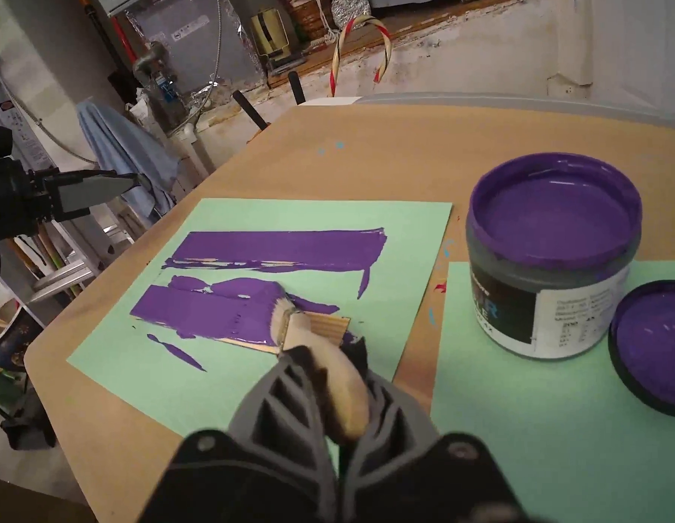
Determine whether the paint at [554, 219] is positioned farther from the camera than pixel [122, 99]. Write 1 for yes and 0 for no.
0
